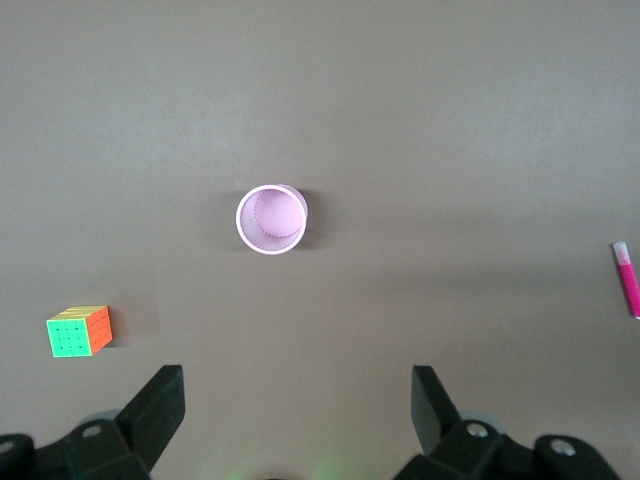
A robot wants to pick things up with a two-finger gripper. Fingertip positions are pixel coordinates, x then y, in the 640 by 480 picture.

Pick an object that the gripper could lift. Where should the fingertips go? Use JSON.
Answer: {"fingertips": [[237, 204], [279, 256]]}

